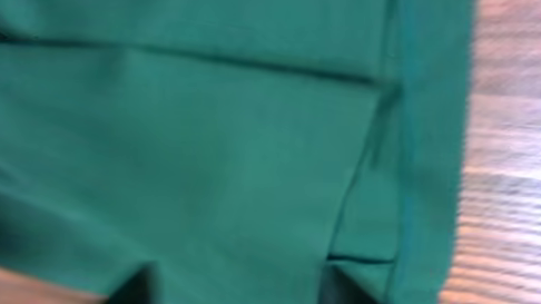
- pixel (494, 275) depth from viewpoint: 17.3 cm
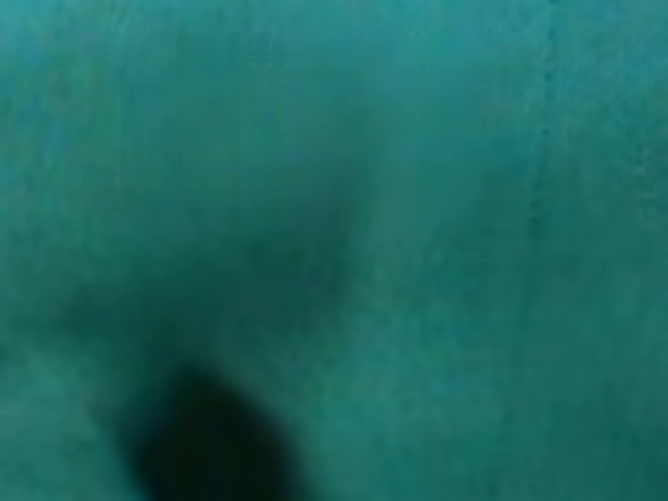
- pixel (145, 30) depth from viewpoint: 9.7 cm
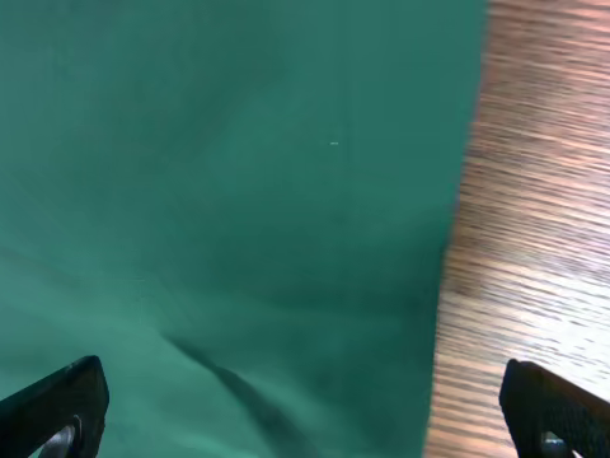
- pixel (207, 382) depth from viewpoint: 15.0 cm
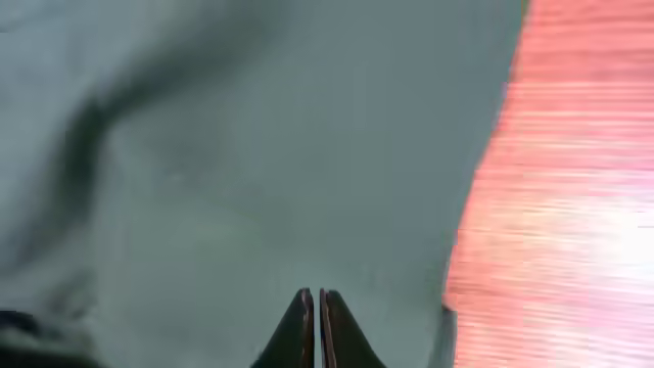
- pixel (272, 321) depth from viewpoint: 18.0 cm
